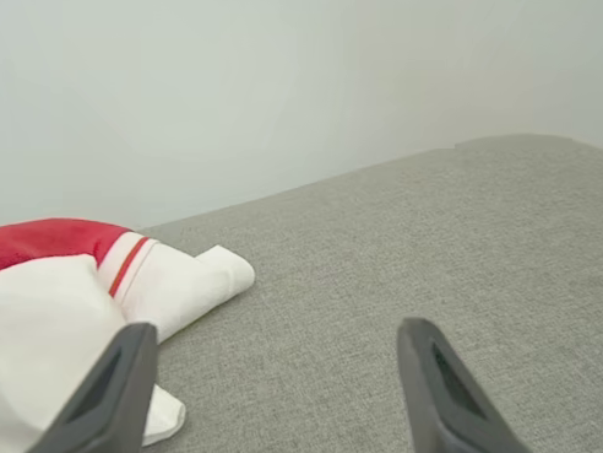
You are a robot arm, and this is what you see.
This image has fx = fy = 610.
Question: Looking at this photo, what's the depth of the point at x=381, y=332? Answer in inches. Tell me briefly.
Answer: I'd estimate 10.4 in.

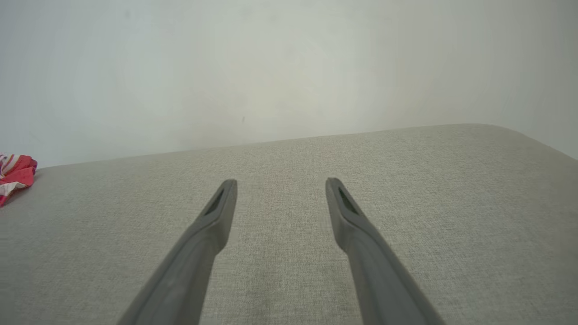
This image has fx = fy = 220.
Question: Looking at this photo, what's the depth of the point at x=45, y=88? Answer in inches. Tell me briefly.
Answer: I'd estimate 19.0 in.

